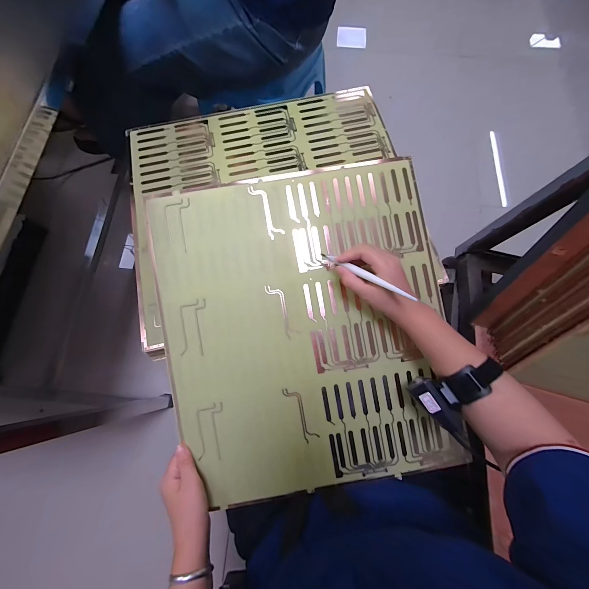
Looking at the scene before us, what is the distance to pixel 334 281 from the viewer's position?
412mm

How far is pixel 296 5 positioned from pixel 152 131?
1.122ft

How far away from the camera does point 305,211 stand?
1.369 feet

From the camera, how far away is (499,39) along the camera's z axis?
1295 mm

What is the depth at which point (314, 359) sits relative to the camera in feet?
1.341

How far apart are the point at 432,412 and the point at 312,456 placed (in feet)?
0.613

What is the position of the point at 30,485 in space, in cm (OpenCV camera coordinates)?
(-87.3, 63.1, 87.7)

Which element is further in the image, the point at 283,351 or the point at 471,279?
the point at 471,279

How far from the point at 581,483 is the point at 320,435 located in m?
0.277

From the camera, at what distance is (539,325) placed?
0.499m

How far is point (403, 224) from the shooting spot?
419 mm

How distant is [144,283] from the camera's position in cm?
42.5

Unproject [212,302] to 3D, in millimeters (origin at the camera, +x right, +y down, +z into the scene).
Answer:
(-125, 12, 406)

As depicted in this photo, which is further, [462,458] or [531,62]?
[531,62]

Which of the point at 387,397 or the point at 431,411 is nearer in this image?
the point at 431,411

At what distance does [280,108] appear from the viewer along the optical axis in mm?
524

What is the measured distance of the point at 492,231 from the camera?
63.6cm

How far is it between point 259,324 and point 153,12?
0.612 metres

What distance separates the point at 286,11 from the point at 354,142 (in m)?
0.252

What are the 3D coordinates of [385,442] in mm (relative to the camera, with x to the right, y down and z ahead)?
(138, 225, 404)

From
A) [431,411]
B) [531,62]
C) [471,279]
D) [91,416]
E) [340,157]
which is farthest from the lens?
[531,62]

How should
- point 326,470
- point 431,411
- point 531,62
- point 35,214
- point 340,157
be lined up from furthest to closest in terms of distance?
point 531,62 > point 35,214 > point 340,157 > point 326,470 > point 431,411

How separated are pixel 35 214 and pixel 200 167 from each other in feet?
2.755
